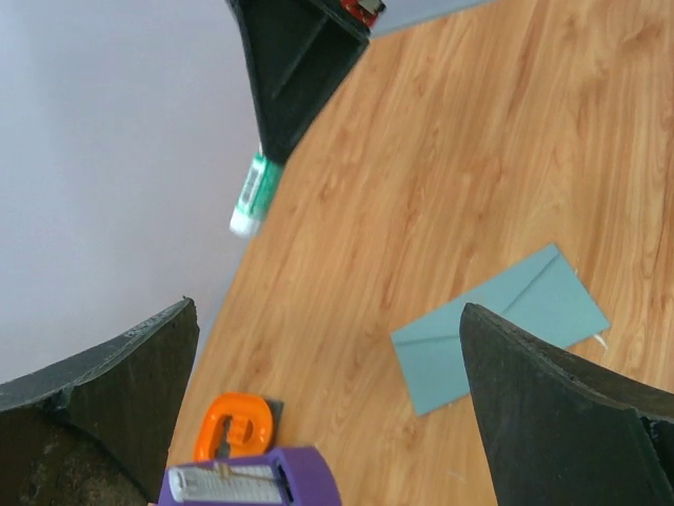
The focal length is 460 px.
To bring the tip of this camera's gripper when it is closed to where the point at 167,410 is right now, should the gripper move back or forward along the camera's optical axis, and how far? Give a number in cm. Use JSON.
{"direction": "back", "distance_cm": 2.8}

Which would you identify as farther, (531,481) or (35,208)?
(35,208)

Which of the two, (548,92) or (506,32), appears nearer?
(548,92)

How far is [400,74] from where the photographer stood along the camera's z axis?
81.2 cm

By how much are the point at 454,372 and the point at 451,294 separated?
0.315 feet

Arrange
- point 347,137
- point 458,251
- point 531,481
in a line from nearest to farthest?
point 531,481 < point 458,251 < point 347,137

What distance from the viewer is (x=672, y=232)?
44.2 cm

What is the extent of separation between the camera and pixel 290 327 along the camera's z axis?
2.265 ft

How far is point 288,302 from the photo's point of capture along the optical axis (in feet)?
2.35

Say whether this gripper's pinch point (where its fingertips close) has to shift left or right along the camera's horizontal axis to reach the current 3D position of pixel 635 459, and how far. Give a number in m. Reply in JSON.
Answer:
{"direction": "right", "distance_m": 0.045}

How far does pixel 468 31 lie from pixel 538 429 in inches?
31.38

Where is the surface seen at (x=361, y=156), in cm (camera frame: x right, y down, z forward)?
(4.2, -16.3, 77.4)

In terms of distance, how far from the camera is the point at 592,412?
7.4 centimetres

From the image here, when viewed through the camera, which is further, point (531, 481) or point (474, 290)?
point (474, 290)

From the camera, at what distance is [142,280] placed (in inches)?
28.25

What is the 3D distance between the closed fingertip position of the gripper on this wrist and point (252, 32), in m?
0.15

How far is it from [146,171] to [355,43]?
0.57m

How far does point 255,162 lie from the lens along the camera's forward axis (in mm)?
258

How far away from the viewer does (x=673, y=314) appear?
1.348 ft

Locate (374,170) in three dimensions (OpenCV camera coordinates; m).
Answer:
(0.060, -0.134, 0.740)

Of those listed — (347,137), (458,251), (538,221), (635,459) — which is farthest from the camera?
(347,137)

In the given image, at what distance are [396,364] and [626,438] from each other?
503 millimetres

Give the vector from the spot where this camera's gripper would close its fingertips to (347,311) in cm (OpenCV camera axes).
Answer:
(1.6, 6.3, 49.1)

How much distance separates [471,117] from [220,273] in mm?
496

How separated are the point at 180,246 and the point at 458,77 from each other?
0.53m

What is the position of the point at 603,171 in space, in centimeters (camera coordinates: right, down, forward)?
(30.0, -9.2, 51.1)

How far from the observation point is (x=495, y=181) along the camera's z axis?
59.1 centimetres
